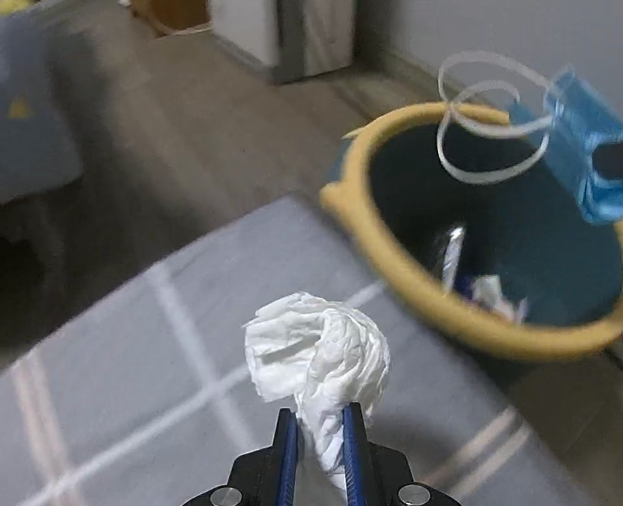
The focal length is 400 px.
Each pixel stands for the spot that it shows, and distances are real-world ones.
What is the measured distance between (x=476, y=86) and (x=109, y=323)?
0.796 meters

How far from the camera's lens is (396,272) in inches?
9.34

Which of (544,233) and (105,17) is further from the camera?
(105,17)

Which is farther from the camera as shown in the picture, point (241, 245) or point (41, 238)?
point (41, 238)

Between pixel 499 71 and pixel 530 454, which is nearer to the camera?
pixel 530 454

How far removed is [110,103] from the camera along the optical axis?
3.021 ft

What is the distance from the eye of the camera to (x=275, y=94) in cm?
88.5

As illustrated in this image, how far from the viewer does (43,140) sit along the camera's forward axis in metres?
0.414

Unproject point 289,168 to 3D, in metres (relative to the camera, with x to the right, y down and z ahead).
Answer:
(-0.040, -0.154, 0.712)

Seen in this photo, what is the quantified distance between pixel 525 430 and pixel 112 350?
274 millimetres

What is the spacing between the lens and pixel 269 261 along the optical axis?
0.928 ft

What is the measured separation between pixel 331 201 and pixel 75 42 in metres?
1.768

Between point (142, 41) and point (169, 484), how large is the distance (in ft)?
4.860

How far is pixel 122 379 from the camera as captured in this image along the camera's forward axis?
232 mm

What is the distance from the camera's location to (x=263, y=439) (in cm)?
20.9

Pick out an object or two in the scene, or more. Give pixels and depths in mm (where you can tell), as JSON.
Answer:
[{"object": "grey mat", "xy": [75, 413], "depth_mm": 217}, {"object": "crumpled white tissue", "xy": [322, 354]}, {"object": "mask", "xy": [589, 146], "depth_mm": 156}]

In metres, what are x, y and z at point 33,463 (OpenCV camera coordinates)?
(-0.190, 0.130, 0.193)

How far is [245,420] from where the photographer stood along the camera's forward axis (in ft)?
0.710
